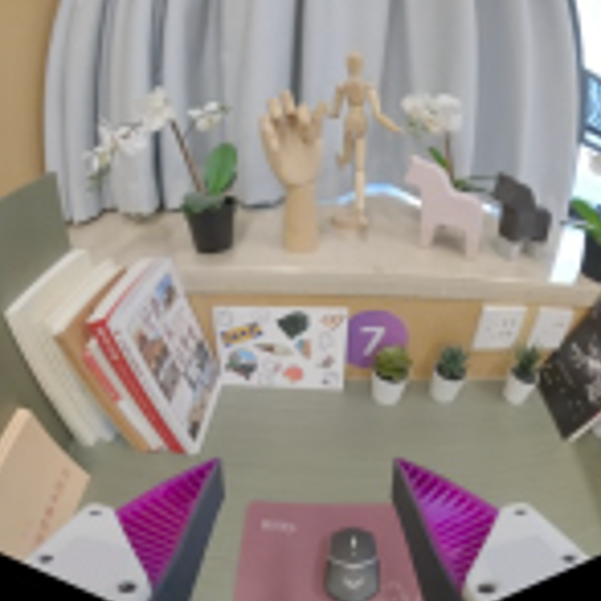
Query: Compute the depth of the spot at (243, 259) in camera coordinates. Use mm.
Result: 560 mm.
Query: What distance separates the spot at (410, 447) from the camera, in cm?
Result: 49.5 cm.
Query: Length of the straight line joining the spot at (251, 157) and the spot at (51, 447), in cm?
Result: 66.8 cm.
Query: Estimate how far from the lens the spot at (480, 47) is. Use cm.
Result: 61.9 cm.
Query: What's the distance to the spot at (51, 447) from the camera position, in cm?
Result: 37.9 cm.
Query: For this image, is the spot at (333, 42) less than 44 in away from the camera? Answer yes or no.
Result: Yes.
